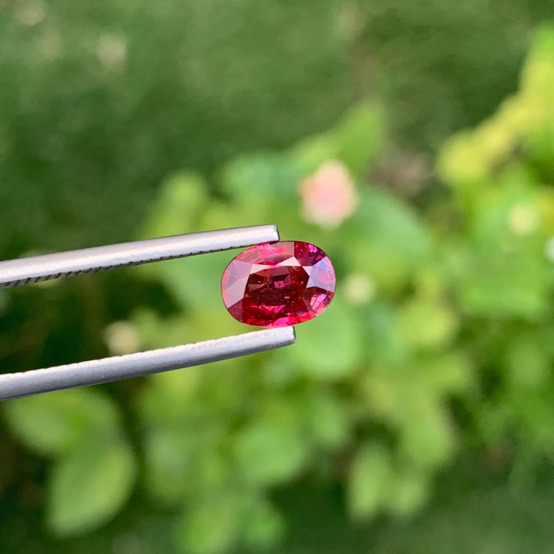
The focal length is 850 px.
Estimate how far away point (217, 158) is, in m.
0.292
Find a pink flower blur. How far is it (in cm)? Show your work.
Position in the image: (328, 195)
Opposite edges: (319, 225), (338, 162)
Size in pixels = √((338 − 319)² + (225 − 162)²) = 66 px
True size ≈ 1.6 cm
Depth = focal length × true size ÷ size in pixels = 850 × 1.6 ÷ 66 = 20.6 cm
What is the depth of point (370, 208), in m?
0.223
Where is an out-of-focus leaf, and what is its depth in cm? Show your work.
Position in the image: (61, 418)
Opposite edges: (8, 424), (118, 413)
Size in pixels = √((118 − 8)² + (424 − 413)²) = 111 px
True size ≈ 3.3 cm
Depth = focal length × true size ÷ size in pixels = 850 × 3.3 ÷ 111 = 25.3 cm
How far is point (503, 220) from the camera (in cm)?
22.5
